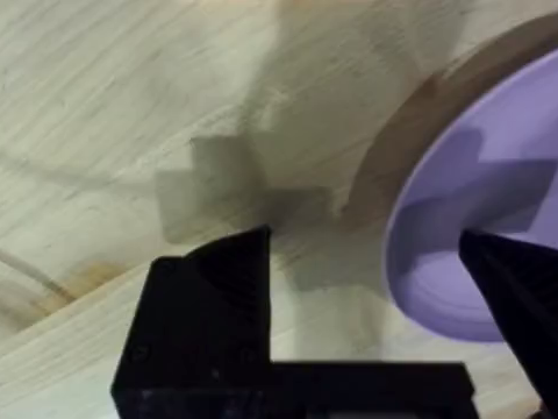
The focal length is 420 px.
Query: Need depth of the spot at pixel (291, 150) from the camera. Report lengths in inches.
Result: around 7.1 inches
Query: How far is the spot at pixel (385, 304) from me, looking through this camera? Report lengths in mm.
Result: around 248 millimetres
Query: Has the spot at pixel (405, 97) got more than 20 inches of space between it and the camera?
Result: no
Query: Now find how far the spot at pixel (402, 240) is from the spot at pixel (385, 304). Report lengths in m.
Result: around 0.063 metres
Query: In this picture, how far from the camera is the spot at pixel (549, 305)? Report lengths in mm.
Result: around 149 millimetres
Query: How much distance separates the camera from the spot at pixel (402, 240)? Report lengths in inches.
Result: around 7.9 inches
